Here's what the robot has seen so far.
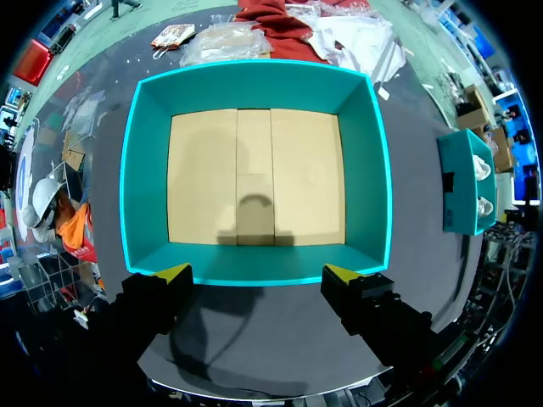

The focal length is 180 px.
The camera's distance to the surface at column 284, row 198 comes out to 0.33 m.
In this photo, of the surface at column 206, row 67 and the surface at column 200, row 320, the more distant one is the surface at column 200, row 320.
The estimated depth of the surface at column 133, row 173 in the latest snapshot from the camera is 0.21 m.
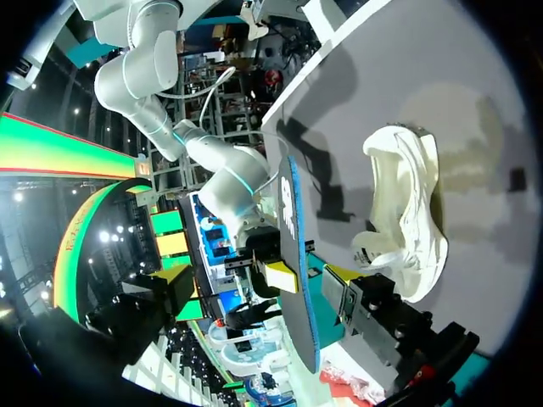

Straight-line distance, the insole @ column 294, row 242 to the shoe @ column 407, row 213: 0.14 m.
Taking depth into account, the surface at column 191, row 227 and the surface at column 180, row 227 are 0.44 m apart.
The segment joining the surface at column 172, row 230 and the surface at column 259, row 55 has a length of 6.20 m.
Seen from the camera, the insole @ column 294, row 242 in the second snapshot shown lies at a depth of 0.15 m.
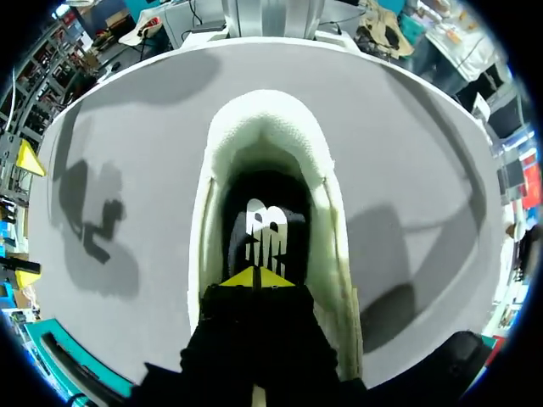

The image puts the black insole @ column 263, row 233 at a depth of 0.12 m.
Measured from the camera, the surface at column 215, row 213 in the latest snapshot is 0.09 m away.
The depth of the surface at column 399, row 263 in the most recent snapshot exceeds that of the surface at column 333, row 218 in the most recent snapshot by 0.08 m.
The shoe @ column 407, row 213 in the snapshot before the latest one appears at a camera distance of 0.16 m.
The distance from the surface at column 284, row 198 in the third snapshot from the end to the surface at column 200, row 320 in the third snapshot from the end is 0.33 m.
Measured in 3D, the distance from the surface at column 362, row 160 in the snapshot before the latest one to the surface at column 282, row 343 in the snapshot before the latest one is 5.71 m.
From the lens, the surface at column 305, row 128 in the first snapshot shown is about 0.33 m away.
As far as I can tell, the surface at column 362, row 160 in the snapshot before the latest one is 0.34 m from the camera.
